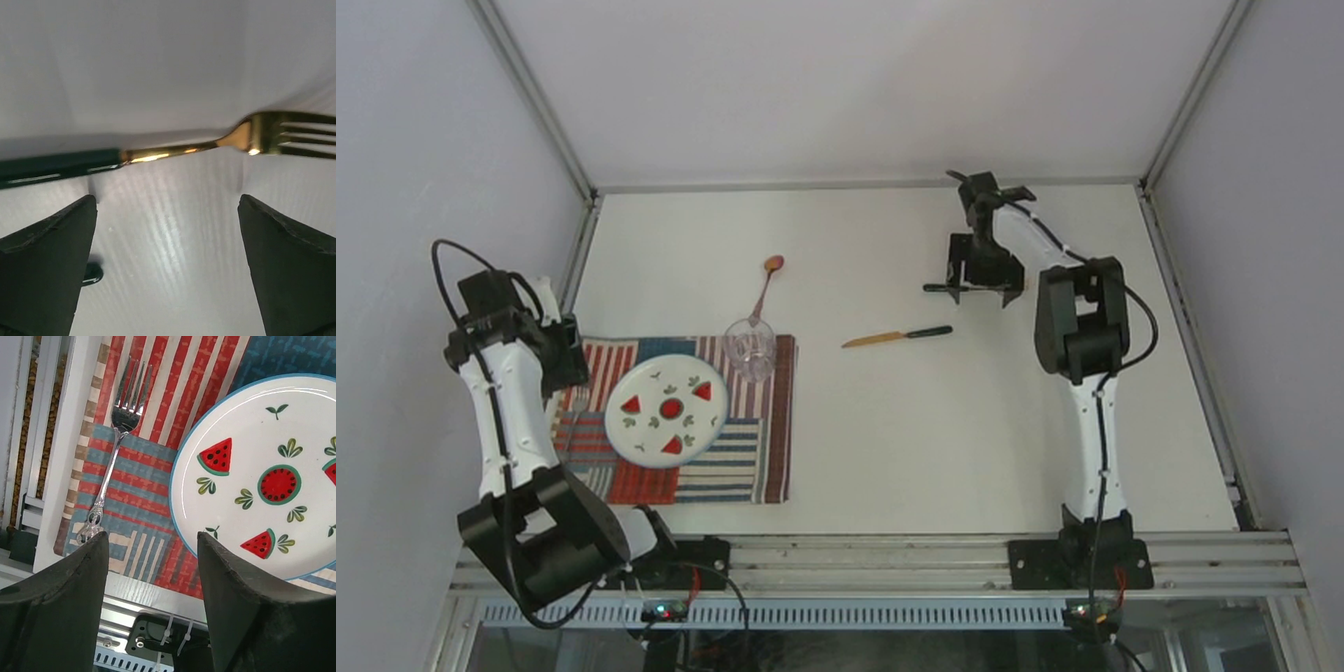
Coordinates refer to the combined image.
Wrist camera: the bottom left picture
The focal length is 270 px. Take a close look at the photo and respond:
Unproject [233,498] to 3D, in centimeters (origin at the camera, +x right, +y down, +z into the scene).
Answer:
(6.6, -0.5, 27.6)

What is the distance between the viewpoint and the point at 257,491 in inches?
10.76

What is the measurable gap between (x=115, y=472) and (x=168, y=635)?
23.1cm

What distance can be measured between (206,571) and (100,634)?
302mm

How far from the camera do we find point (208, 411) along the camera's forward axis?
9.03 inches

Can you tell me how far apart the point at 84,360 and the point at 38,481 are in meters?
0.14

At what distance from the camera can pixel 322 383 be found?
0.734 feet

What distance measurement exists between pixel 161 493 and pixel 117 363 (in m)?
0.13

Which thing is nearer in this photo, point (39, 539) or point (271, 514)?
point (271, 514)

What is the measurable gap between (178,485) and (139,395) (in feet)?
0.29

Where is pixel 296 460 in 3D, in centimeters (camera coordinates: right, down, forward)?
(12.1, -4.1, 26.1)

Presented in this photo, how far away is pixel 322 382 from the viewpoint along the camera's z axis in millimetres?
223

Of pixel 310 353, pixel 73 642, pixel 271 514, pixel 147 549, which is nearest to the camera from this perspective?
pixel 73 642

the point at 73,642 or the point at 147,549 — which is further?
the point at 147,549

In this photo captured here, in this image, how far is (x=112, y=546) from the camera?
304 millimetres

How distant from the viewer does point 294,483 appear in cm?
27.0

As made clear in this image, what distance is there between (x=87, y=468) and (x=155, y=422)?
0.08 m

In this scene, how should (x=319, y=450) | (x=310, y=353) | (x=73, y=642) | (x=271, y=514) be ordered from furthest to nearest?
(x=271, y=514), (x=319, y=450), (x=310, y=353), (x=73, y=642)

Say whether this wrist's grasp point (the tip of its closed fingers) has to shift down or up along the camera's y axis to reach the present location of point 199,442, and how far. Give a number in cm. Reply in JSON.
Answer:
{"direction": "up", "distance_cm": 7.5}

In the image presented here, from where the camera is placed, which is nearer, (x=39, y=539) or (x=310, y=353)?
(x=310, y=353)

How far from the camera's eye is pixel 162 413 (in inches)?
9.91

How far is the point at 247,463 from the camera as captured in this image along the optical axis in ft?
0.86

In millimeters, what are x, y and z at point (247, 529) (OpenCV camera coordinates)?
(83, 26, 289)

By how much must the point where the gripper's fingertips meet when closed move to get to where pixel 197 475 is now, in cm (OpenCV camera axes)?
(3.7, -4.6, 11.6)

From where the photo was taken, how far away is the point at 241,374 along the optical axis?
23.7 centimetres

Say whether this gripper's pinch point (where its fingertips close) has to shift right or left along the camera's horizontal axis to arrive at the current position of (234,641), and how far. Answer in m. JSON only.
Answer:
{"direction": "right", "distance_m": 0.029}

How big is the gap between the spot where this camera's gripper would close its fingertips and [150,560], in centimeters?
16.9
